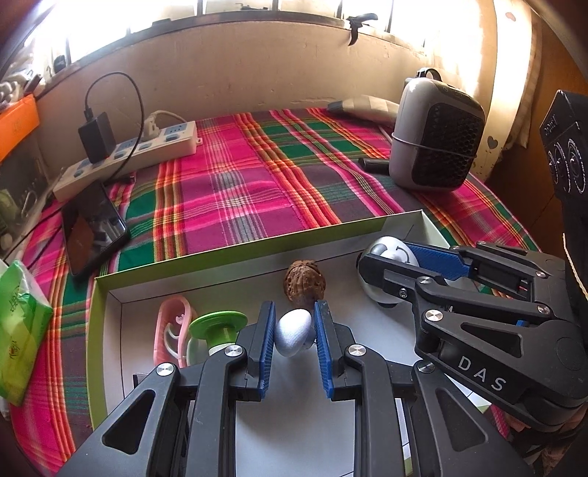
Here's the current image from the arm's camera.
the point at (x=412, y=242) depth (from camera) (mm):
139
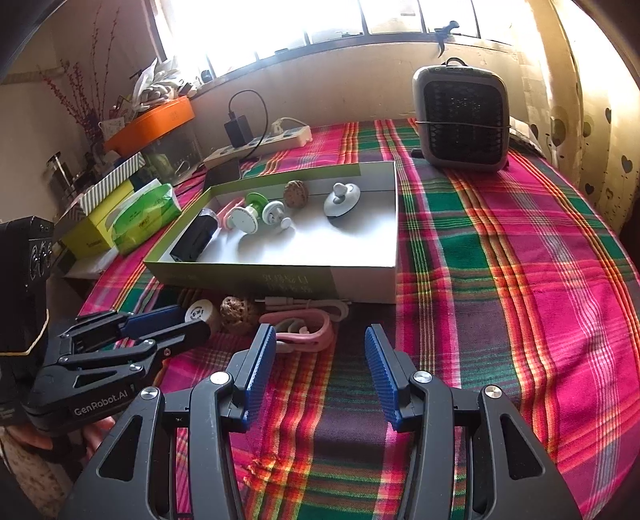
the point at (x=190, y=380) depth (from camera) (mm):
148
